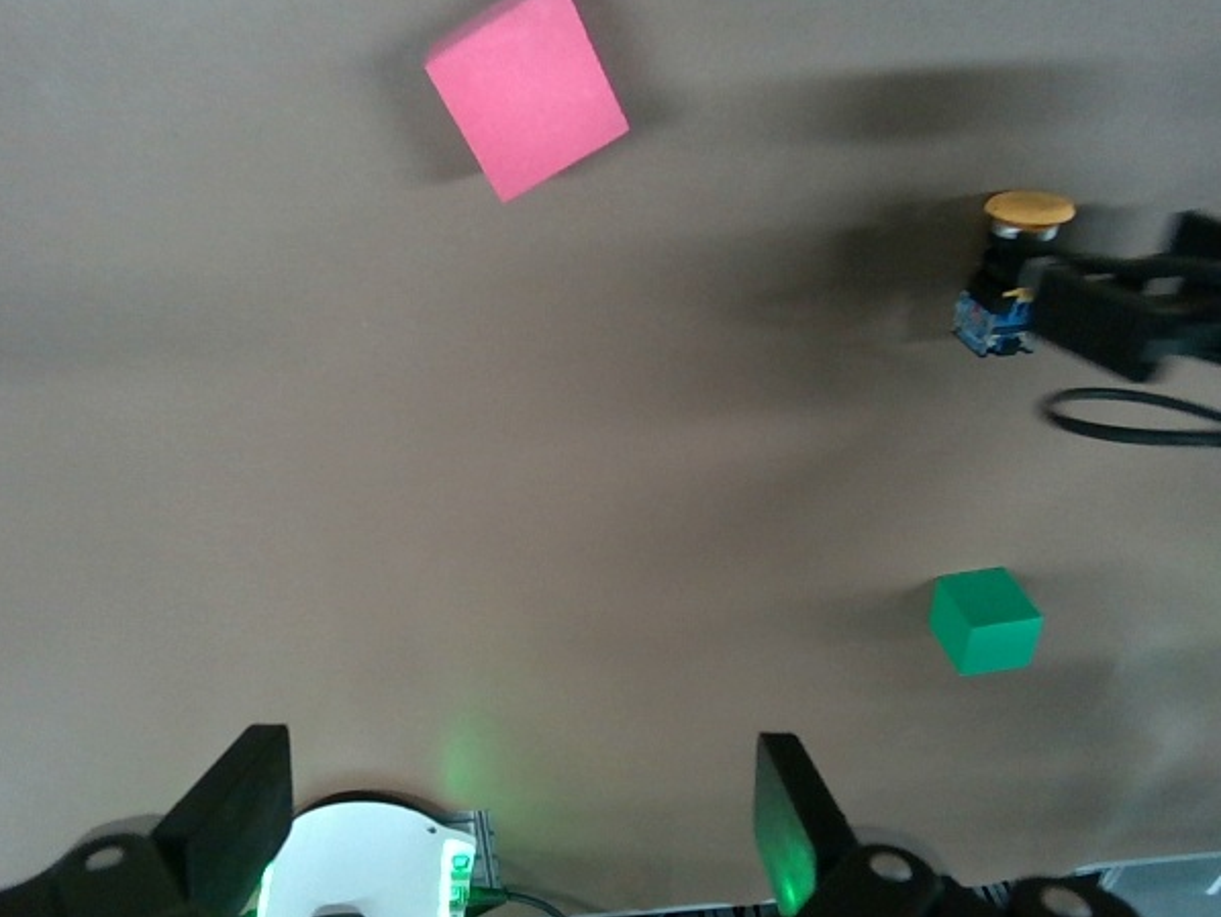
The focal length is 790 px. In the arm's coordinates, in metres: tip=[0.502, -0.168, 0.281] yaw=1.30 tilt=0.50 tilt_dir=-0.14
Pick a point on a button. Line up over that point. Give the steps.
Button: pixel (1015, 264)
Spot straight below the gripper: (507, 287)
Offset right in the picture ≈ 0.252 m
Offset up in the picture ≈ 0.011 m
Picture right, in the arm's axes = (cos(yaw), sin(yaw)) = (cos(1.30), sin(1.30)) = (0.267, 0.964)
Picture up, in the arm's axes = (-sin(yaw), cos(yaw)) = (-0.964, 0.267)
Move = offset right × picture right + offset up × picture up = 0.252 × (0.267, 0.964) + 0.011 × (-0.964, 0.267) = (0.057, 0.246) m
Target = tip + move = (0.502, -0.168) + (0.057, 0.246) = (0.559, 0.078) m
Length of the move = √(0.057² + 0.246²) = 0.253 m
Lined up already (within 0.02 m)? 0.253 ≥ 0.02, so no
